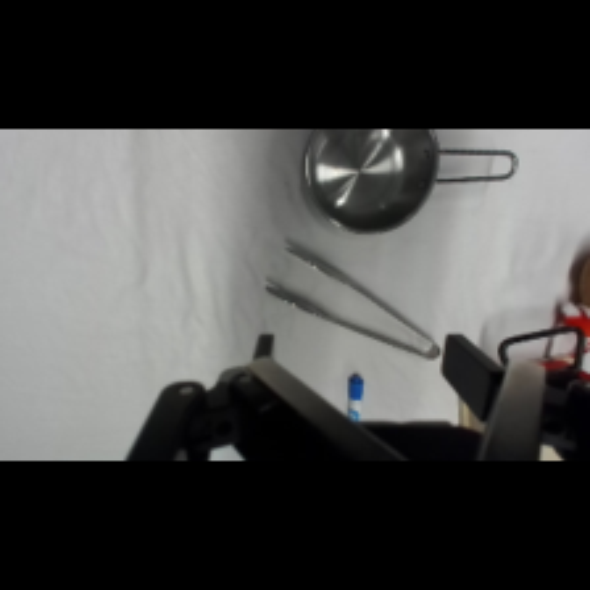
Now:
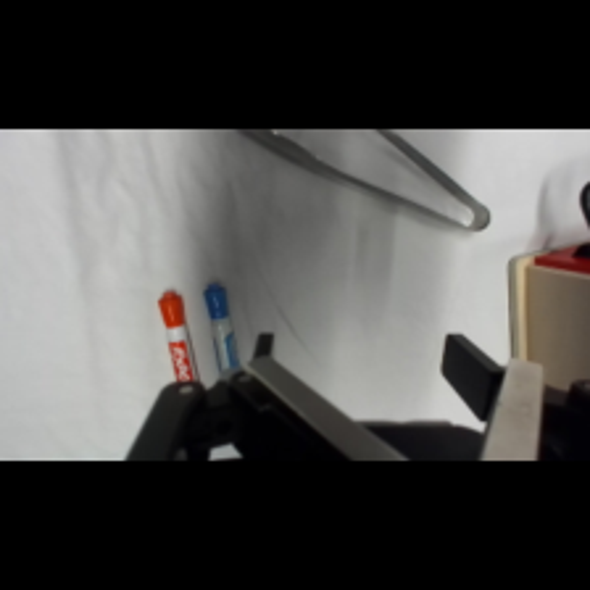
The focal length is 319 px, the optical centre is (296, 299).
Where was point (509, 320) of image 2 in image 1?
[460, 413]
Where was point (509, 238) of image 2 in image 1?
hidden
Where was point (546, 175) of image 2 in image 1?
[485, 320]
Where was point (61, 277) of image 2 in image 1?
[156, 376]
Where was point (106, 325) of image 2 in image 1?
hidden
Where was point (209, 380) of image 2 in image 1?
hidden
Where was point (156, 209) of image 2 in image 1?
[218, 337]
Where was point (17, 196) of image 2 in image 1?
[135, 329]
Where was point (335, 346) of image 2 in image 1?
hidden
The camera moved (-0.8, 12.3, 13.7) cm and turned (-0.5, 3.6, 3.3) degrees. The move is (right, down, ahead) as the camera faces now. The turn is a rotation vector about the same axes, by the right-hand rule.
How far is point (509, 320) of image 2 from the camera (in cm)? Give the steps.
Same point in image 1: (460, 413)
Lens distortion: small
With the camera's turn undone = (460, 413) rotated by (0.5, -3.6, -3.3) degrees = (441, 398)
Shift in y = 398 - 320 = 78 px
Pixels from centre = 398 - 299 = 99 px
Depth = (focal length * move down - pixels from centre * move ahead) / shift = (319 * 12.3 - 99 * 13.7) / 78 = (3923.7 - 1356.3) / 78 = 2567.4 / 78 = 32.9 cm
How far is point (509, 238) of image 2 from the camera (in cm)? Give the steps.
Same point in image 1: hidden, so can't triangulate
Depth by eye: about 30.0 cm
